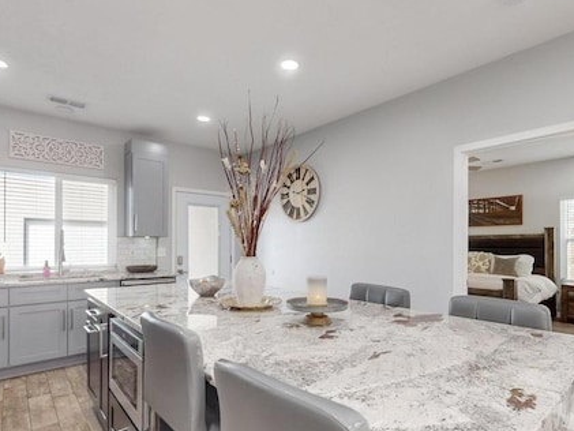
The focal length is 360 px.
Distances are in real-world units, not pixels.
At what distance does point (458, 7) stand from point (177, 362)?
242 cm

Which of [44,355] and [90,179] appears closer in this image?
[44,355]

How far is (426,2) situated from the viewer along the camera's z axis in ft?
7.13

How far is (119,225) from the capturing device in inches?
174

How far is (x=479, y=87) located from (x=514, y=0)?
2.79ft

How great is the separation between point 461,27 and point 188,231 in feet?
12.7

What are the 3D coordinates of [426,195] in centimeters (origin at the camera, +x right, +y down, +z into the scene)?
(123, -16, 320)

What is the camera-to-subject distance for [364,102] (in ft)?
11.9

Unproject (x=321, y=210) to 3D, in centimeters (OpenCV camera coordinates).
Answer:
(40, -4, 427)

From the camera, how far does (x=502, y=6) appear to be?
2.21 meters

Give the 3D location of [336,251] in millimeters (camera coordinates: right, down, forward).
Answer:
(555, 422, 4031)

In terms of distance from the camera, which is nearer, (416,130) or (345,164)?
(416,130)

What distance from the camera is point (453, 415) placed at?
74cm

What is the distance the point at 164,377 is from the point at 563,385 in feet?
3.92

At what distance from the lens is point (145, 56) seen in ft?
9.05

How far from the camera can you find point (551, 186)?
19.2 ft

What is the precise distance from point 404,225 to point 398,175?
49 centimetres

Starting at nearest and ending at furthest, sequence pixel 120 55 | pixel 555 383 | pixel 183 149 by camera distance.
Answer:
pixel 555 383
pixel 120 55
pixel 183 149

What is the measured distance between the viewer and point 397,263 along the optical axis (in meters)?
3.39

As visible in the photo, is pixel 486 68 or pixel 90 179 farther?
pixel 90 179

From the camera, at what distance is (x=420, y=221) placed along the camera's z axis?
324cm

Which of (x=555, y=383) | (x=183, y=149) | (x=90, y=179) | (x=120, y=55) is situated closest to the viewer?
(x=555, y=383)

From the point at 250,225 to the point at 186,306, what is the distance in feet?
2.00
